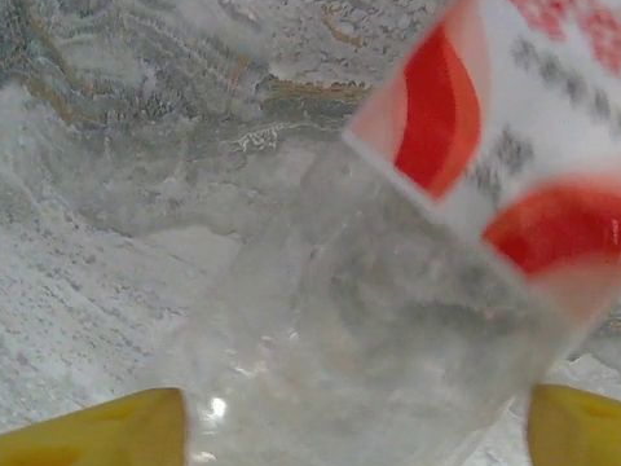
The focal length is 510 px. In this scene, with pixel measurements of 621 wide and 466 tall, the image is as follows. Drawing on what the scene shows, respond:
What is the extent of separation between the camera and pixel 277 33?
0.148 metres

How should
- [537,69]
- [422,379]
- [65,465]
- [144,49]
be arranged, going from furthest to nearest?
[144,49] → [422,379] → [537,69] → [65,465]

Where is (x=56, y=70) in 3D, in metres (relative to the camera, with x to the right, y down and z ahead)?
(-0.082, -0.052, 0.168)

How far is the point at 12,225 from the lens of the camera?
0.175m

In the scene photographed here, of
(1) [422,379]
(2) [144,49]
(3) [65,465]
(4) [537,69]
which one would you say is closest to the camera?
(3) [65,465]

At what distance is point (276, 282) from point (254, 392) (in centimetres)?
3.3

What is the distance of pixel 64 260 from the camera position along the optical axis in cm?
17.0

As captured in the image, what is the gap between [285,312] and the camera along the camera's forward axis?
0.482ft

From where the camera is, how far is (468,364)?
0.129 metres

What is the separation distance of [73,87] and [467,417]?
155mm

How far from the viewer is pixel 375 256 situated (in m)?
0.135

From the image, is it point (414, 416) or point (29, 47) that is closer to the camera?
point (414, 416)

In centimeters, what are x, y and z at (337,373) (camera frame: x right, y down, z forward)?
(0.7, 3.9, 14.0)

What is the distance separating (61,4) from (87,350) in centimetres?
11.1

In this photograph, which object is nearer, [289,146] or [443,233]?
[443,233]

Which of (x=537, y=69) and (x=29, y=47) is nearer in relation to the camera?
(x=537, y=69)

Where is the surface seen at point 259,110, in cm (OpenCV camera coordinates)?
(-1.5, -3.6, 15.1)

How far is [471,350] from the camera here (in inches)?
5.03

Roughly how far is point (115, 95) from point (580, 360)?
15.7 centimetres

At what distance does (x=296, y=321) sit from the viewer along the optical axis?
145 mm

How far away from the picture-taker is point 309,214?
0.482ft

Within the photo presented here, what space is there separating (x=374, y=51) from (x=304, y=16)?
0.023 m

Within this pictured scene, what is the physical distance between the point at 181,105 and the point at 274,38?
0.035 m
